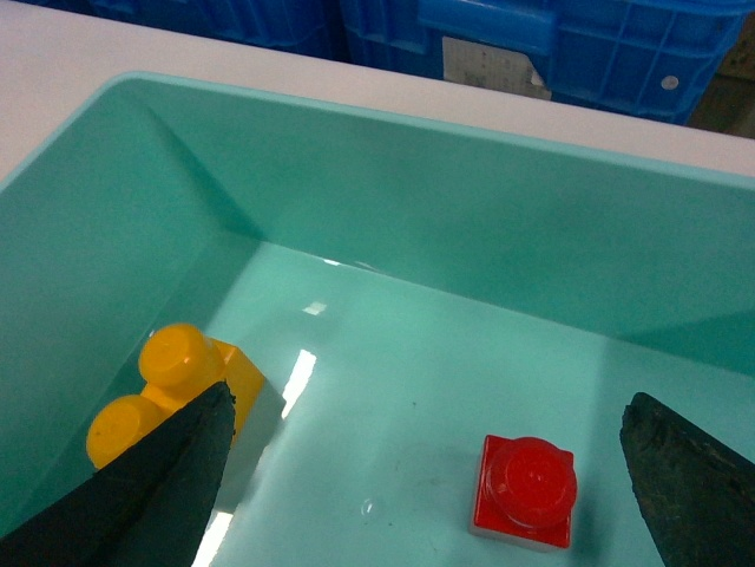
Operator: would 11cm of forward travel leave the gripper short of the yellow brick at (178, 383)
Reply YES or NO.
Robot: NO
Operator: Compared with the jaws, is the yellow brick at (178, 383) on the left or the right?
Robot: left
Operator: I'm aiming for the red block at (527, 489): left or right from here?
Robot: right
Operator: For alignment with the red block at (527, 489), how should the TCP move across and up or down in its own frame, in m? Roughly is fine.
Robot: 0.04m right; 0.05m down
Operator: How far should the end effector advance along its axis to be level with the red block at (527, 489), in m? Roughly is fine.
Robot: roughly 0.02m
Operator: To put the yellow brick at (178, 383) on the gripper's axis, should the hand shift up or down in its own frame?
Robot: down
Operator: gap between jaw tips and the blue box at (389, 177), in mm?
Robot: roughly 116mm
